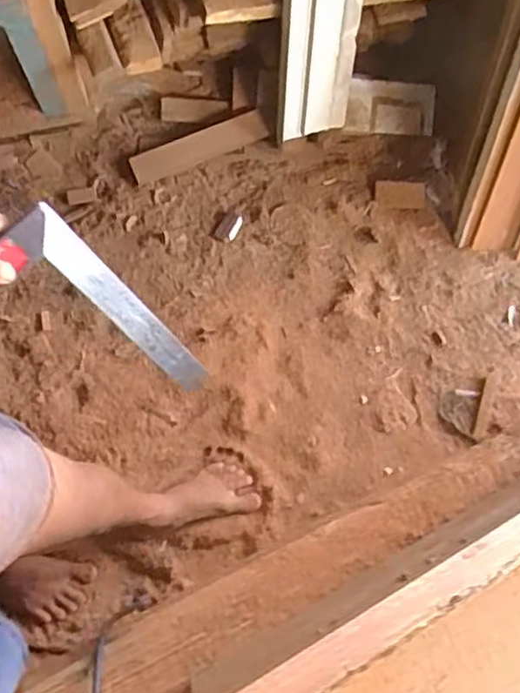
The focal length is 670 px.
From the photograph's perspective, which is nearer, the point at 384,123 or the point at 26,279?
the point at 26,279

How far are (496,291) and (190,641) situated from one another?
1094 mm

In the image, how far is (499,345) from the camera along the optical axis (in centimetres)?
149.1

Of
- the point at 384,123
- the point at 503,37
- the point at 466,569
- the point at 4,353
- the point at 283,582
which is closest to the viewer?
the point at 466,569

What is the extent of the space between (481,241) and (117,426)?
0.890 meters

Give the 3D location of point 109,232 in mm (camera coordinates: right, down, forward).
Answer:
(-341, -259, 1494)

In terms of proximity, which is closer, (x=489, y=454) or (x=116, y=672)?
(x=116, y=672)

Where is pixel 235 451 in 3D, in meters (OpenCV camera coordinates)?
(-0.050, 0.206, 1.389)

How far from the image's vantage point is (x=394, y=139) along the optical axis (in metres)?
1.600

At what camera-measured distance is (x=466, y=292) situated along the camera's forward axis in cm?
151.3

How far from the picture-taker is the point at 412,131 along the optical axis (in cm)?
160.2

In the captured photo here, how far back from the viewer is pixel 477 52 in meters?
1.457

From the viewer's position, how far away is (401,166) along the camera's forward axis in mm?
1588

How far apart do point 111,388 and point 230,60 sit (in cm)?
78.4

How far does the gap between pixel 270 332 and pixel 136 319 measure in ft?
2.385

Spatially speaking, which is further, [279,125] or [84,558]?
[279,125]

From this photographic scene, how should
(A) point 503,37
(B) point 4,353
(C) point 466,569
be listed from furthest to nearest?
(B) point 4,353 > (A) point 503,37 > (C) point 466,569

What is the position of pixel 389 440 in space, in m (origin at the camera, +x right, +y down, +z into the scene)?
(0.265, 0.188, 1.418)

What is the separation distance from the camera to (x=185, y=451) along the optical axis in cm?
138.6

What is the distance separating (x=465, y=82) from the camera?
1.507 meters

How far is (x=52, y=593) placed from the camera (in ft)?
4.231

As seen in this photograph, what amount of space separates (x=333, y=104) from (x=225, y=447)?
0.767 meters

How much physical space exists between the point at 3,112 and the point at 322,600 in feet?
4.157
